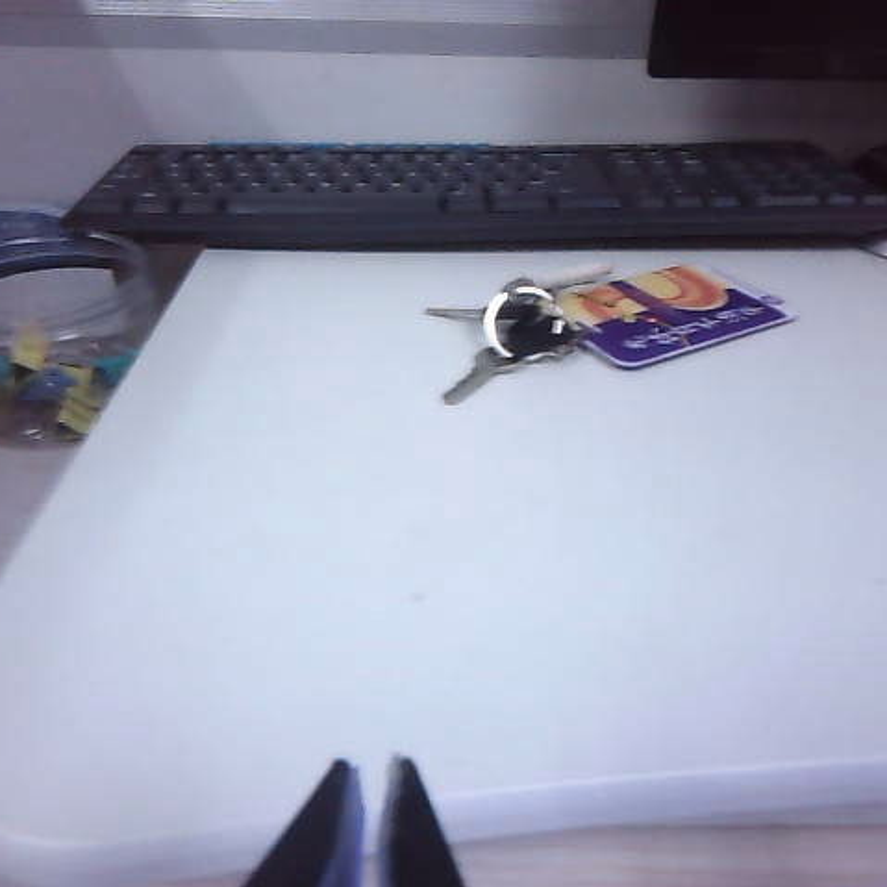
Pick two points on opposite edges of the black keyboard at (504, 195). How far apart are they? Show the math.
Actual size ~ 42.9 cm
Edge pixels: (84, 197), (885, 194)
Apparent size = sqrt((885 - 84)**2 + (197 - 194)**2) = 801 px
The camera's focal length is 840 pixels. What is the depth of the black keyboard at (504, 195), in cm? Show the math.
Distance = focal length * actual size / apparent size = 840 * 42.9 / 801 = 45.0 cm
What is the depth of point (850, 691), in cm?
21.9
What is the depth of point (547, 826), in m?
0.20
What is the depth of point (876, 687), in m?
0.22
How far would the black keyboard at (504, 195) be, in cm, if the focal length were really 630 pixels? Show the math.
Distance = focal length * actual size / apparent size = 630 * 42.9 / 801 = 33.7 cm
